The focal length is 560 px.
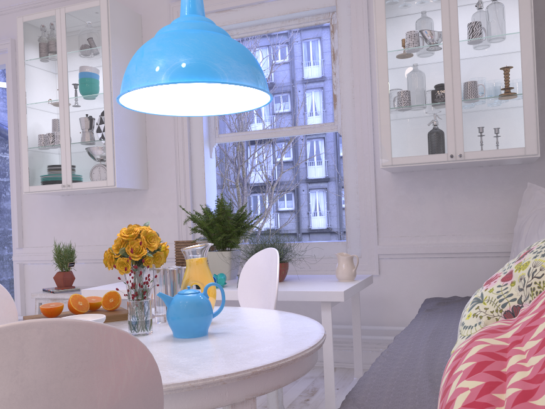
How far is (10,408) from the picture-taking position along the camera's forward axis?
2.36ft

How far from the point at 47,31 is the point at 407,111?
2639 mm

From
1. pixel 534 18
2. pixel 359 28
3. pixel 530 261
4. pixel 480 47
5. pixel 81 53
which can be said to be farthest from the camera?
pixel 81 53

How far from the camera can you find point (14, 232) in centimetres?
468

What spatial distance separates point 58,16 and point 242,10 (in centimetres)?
131

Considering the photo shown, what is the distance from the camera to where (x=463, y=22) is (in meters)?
3.02

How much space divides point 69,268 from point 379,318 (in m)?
2.14

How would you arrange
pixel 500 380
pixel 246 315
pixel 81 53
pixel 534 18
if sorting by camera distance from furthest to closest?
pixel 81 53, pixel 534 18, pixel 246 315, pixel 500 380

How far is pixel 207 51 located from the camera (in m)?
1.83

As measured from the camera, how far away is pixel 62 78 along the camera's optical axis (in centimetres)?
396

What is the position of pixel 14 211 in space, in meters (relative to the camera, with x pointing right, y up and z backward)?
(-2.14, -0.06, -4.60)

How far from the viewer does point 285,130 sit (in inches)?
155

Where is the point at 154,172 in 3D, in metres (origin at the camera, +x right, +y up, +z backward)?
(-0.88, 0.24, -4.15)

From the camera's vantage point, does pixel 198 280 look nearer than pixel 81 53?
Yes

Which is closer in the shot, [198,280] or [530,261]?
[530,261]

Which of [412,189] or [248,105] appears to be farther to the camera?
[412,189]

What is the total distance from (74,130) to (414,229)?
242 centimetres

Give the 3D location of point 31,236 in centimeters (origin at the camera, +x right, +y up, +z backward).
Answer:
(-198, -26, -456)

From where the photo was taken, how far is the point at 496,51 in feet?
9.70

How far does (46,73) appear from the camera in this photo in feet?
13.2

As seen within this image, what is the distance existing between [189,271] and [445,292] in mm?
2092

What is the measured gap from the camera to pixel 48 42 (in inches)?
158

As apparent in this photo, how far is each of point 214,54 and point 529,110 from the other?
186 centimetres
